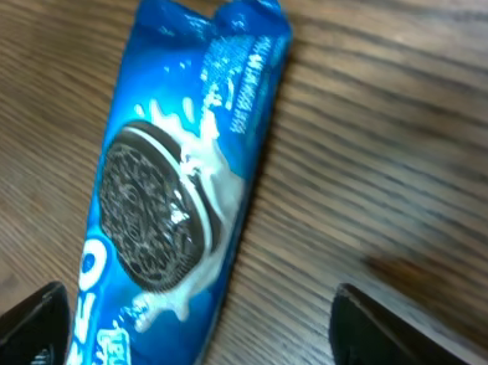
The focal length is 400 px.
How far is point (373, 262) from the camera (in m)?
0.110
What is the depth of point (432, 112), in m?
0.102
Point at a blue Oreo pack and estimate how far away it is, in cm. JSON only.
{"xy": [203, 63], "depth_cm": 11.2}
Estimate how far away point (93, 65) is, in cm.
17.2
